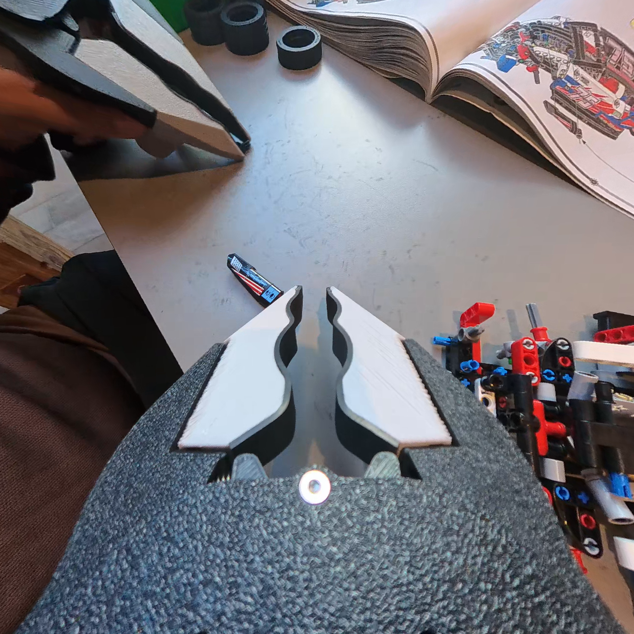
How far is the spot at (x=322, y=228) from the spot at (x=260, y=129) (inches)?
The spot at (x=322, y=228) and the spot at (x=260, y=129) are 4.7 inches apart.
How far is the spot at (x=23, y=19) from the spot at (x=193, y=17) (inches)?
The spot at (x=23, y=19) and the spot at (x=193, y=17) are 7.7 inches apart.
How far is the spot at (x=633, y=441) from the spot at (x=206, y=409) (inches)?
The spot at (x=633, y=441) and the spot at (x=206, y=409) are 5.8 inches apart.
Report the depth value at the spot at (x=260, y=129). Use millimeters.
From the viewpoint of this photo, the spot at (x=260, y=129) is 231 millimeters away.
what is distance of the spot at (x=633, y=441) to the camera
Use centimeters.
From where the picture was taken, the spot at (x=633, y=441) is about 9.7 centimeters away.
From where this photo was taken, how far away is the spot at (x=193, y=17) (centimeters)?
Measured from the camera, the spot at (x=193, y=17) is 25.7 centimeters away.
